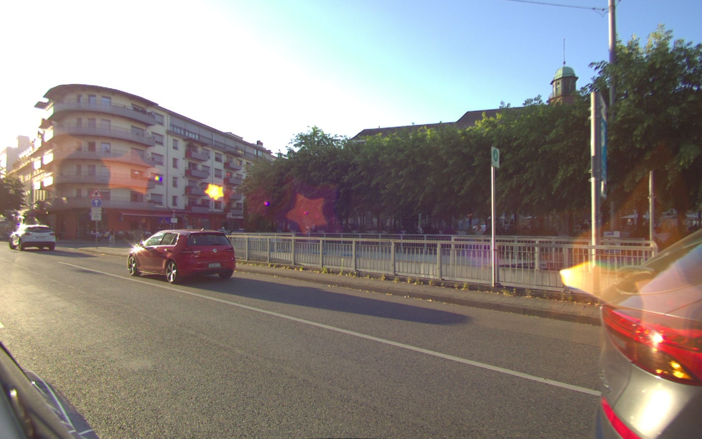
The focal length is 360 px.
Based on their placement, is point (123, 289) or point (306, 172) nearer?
point (123, 289)

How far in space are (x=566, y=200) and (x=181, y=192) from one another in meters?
53.7

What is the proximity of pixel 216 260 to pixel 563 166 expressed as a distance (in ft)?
46.6

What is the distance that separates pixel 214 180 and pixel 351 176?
153ft

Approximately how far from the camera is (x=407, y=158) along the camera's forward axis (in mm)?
22190

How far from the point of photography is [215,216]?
212 ft

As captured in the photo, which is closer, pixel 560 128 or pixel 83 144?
pixel 560 128

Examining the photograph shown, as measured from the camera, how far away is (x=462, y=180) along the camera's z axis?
19798 millimetres

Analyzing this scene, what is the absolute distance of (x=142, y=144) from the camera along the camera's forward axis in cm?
4774

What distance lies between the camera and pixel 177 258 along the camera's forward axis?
9.42 meters

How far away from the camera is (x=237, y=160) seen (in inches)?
2811

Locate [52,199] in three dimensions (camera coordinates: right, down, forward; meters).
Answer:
(-39.54, -2.49, 49.29)

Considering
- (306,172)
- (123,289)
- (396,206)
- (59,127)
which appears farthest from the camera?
(59,127)

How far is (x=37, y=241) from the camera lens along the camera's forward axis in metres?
23.8

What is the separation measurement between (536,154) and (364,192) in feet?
35.5

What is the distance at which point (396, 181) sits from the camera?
872 inches

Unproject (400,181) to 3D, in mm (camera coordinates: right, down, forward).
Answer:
(3248, -2129, 21647)

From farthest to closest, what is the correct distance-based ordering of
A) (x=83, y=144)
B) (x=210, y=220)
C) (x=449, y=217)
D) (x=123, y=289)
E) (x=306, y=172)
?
(x=210, y=220) > (x=83, y=144) > (x=306, y=172) > (x=449, y=217) > (x=123, y=289)

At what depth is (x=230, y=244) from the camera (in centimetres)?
967

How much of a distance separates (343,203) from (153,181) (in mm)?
35279

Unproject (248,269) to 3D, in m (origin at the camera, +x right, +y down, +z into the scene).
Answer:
(-2.71, 1.39, 10.14)

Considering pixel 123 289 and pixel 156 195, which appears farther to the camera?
pixel 156 195

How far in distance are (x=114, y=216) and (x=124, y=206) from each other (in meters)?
2.04
